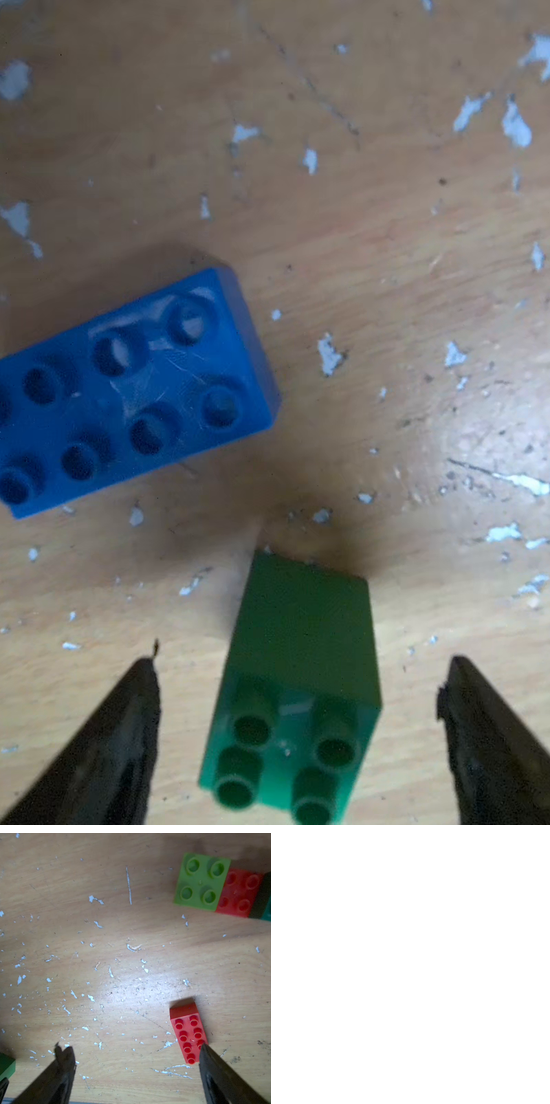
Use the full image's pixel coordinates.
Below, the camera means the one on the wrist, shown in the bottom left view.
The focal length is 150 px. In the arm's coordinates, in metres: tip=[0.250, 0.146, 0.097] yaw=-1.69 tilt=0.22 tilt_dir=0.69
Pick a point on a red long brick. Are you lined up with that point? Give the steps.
Red long brick: pixel (188, 1032)
Going straight down, the gripper lands at: (146, 988)
Error right in the image ≈ 0.050 m
Error up in the image ≈ -0.039 m
Image right, in the arm's axes = (cos(yaw), sin(yaw)) = (cos(-1.69), sin(-1.69)) = (-0.119, -0.993)
Image up, in the arm's axes = (-sin(yaw), cos(yaw)) = (0.993, -0.119)
Move = error right × image right + error up × image up = 0.050 × (-0.119, -0.993) + (-0.039) × (0.993, -0.119) = (-0.045, -0.045) m
New position = tip + move = (0.250, 0.146) + (-0.045, -0.045) = (0.205, 0.101) m
Length of the move = √((-0.045)² + (-0.045)²) = 0.064 m
Lined up (within 0.02 m)? 0.064 ≥ 0.02, so no
